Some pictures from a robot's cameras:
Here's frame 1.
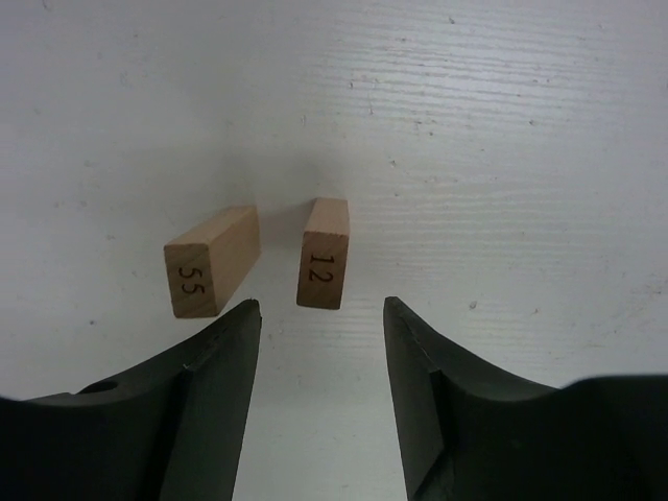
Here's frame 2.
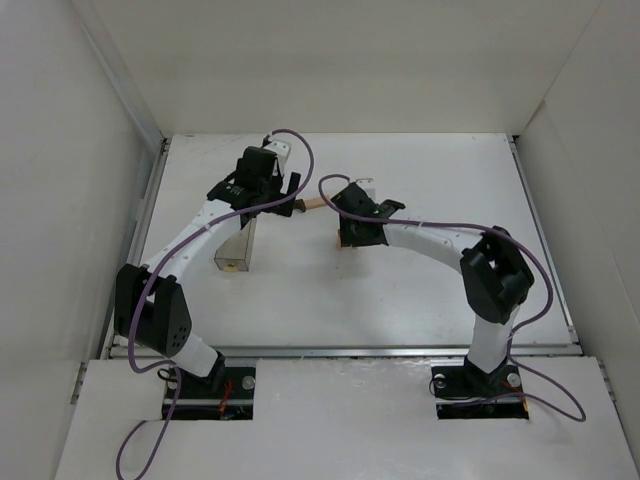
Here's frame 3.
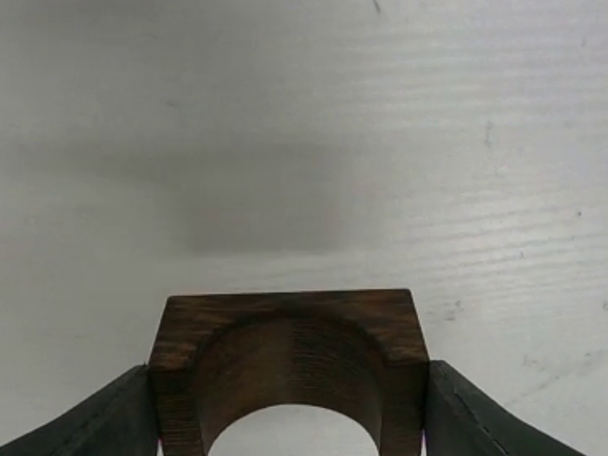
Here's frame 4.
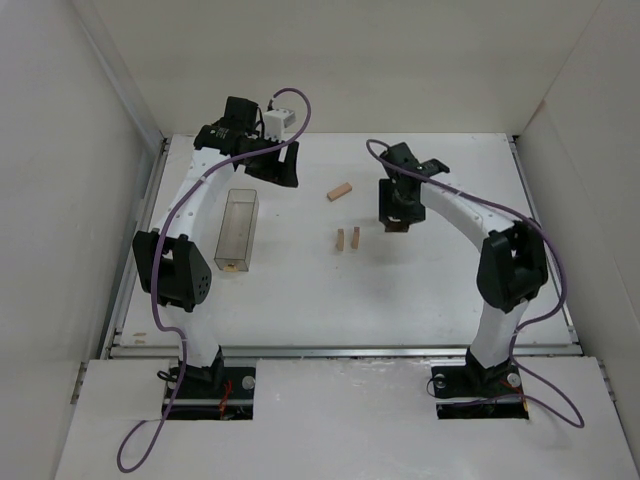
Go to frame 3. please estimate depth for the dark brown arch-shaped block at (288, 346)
150 millimetres
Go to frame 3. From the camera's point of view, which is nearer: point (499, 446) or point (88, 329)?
point (499, 446)
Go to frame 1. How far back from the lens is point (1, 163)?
192 millimetres
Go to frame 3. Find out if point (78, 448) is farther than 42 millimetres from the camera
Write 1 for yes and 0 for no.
1
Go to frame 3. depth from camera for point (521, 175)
193 millimetres
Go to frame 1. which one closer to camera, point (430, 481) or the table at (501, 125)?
point (430, 481)
